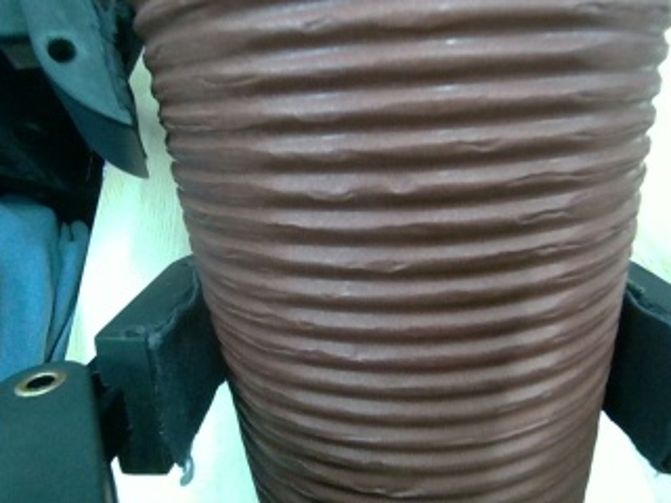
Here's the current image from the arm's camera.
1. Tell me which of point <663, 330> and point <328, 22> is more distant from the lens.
point <663, 330>
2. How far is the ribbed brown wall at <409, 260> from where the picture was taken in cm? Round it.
5 centimeters
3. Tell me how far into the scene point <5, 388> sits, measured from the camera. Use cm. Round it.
6 centimeters
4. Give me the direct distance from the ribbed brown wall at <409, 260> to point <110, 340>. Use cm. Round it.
4 centimeters
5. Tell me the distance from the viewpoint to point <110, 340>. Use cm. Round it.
6 centimeters
